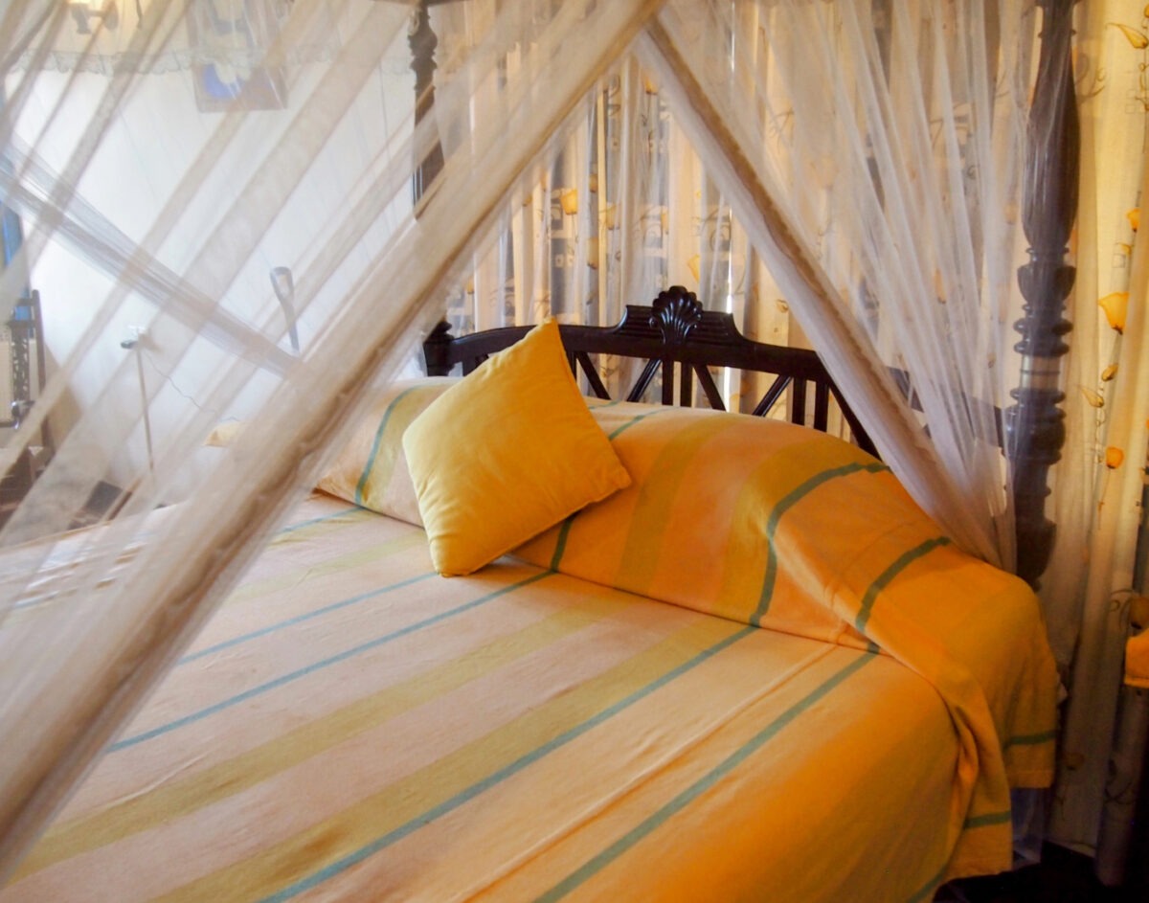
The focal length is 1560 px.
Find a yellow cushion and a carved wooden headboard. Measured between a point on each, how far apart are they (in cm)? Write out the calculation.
Yellow cushion: pixel (506, 455), depth ≈ 317.8 cm
Carved wooden headboard: pixel (667, 354), depth ≈ 354.9 cm
Gap across the image ≈ 41.9 cm
Depth gap = 354.9 - 317.8 = 37.1 cm
Total distance = √(gap across the image² + depth gap²) = √(41.9² + 37.1²) = 56.0 cm
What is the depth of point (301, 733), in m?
2.53
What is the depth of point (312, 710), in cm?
259.2
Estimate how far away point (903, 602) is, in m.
2.79
